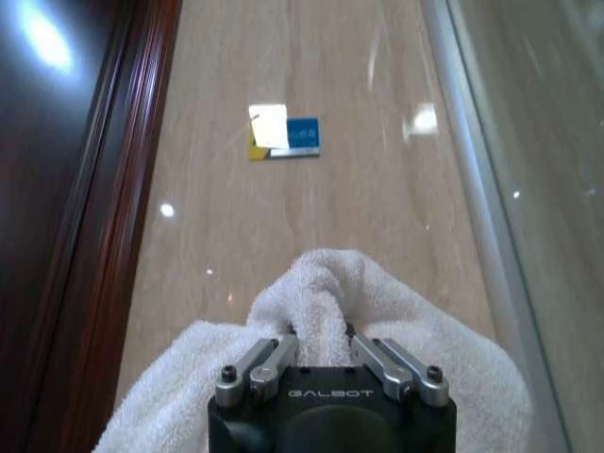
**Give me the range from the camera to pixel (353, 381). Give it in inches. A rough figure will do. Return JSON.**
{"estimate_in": 5}

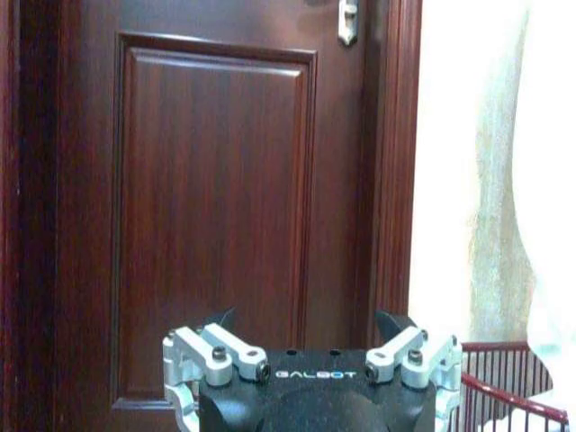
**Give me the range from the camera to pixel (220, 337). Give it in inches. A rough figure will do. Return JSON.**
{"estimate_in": 6}

